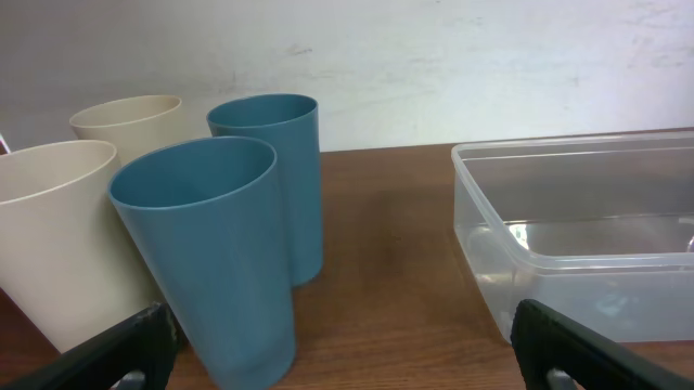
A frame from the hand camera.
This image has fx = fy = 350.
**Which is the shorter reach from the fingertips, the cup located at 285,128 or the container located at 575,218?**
The cup

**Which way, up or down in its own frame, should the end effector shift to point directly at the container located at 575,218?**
Down

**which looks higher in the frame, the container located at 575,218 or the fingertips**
The container located at 575,218

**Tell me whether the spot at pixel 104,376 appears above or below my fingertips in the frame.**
Below

